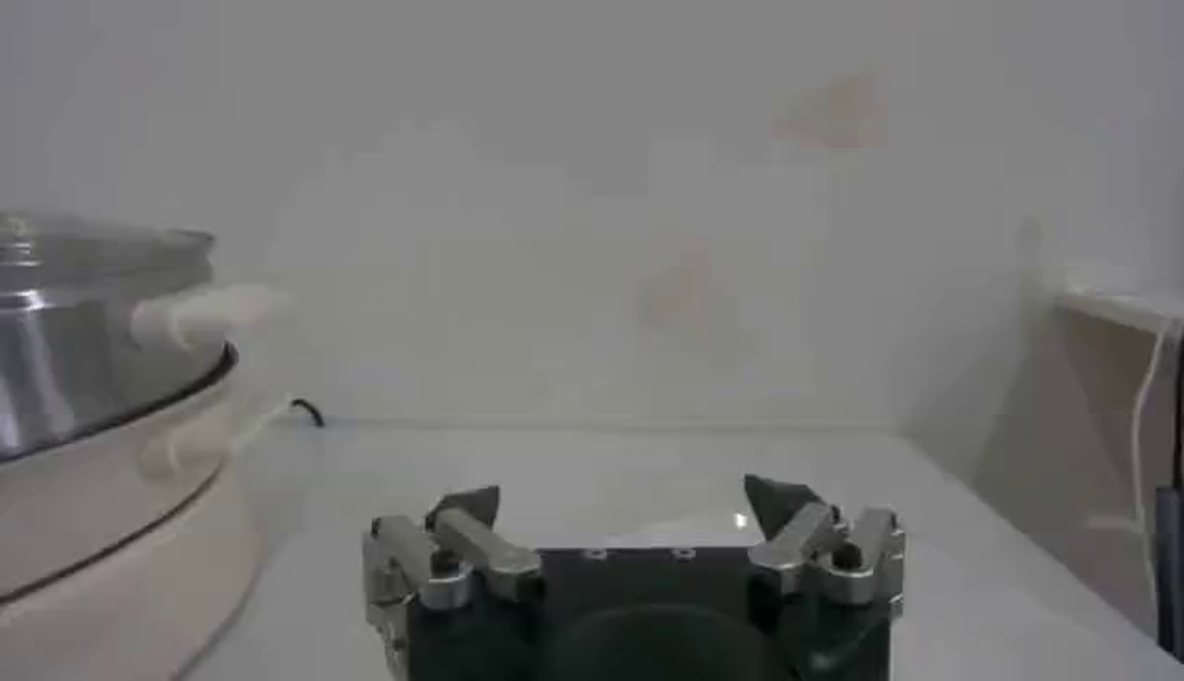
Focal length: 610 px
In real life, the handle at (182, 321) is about 7.8 centimeters long.
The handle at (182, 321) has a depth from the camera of 27.1 centimeters.
